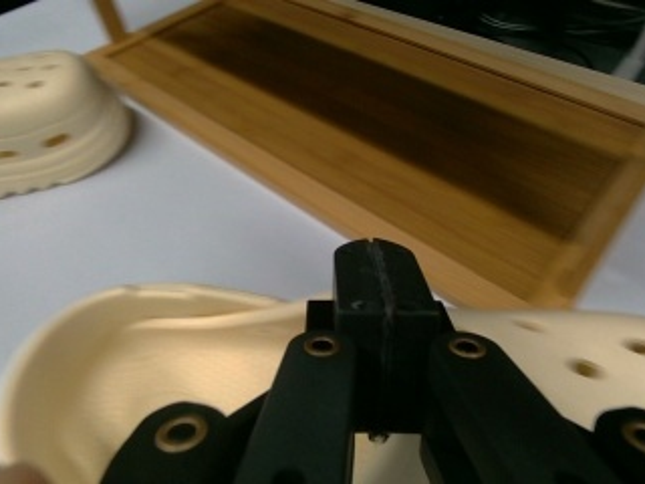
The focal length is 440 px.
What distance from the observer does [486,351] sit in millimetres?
70

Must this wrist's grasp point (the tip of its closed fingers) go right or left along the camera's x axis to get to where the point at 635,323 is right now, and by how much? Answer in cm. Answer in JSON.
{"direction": "right", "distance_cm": 9.4}

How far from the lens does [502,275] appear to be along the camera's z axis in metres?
0.240

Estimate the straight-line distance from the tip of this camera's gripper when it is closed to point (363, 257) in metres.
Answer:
0.013

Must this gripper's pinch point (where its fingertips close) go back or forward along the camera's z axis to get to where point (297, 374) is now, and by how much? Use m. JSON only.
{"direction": "back", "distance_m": 0.047}

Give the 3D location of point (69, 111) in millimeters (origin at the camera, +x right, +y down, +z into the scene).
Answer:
(-169, -87, 291)

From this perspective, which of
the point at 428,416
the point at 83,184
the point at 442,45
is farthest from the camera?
the point at 442,45

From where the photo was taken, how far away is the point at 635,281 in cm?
23.6

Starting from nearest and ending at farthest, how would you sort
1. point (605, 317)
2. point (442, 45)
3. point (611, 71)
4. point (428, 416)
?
point (428, 416), point (605, 317), point (442, 45), point (611, 71)

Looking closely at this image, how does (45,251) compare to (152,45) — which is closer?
(45,251)

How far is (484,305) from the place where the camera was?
0.737 feet

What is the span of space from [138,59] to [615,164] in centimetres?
40.7

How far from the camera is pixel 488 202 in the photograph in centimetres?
27.4

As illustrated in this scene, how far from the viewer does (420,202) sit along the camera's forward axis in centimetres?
27.8

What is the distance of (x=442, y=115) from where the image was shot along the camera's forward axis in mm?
330

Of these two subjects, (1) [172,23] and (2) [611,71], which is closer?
(1) [172,23]

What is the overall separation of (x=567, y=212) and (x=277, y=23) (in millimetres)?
328

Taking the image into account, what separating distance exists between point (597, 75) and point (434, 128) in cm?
16.5

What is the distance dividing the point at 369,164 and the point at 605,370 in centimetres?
20.6

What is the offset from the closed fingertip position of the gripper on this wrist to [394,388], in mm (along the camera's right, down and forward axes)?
(3, 18, -34)

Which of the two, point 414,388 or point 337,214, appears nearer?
point 414,388

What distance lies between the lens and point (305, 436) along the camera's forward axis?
0.054 m

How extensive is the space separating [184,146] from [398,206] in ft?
0.567

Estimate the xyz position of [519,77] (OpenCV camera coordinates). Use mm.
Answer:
(158, -132, 350)

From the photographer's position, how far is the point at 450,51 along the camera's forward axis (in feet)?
1.254

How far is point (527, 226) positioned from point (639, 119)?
0.138 metres

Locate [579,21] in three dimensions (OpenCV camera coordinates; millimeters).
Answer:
(1062, -911, 1788)
